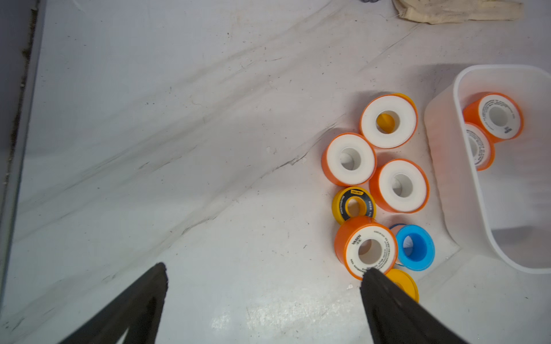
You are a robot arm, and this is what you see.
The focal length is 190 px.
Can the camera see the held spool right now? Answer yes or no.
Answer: no
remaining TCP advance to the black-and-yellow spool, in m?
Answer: about 0.160 m
